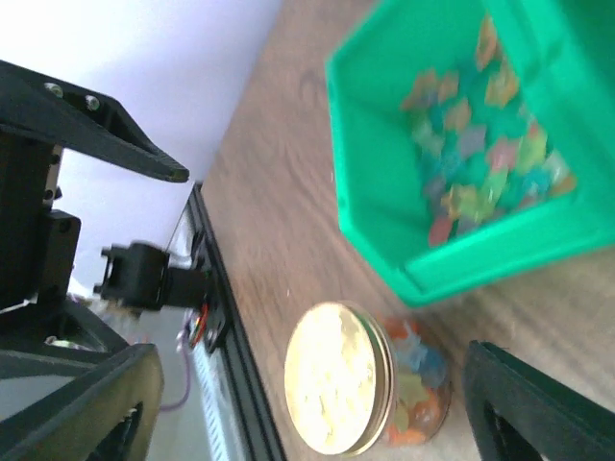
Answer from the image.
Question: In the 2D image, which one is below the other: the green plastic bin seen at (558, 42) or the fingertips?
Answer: The fingertips

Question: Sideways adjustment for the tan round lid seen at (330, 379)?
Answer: Right 1.1cm

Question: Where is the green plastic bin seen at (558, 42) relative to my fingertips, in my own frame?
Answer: Right 8.8cm / up 7.6cm / forward 7.8cm

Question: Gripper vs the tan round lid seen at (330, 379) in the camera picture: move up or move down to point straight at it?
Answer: Down

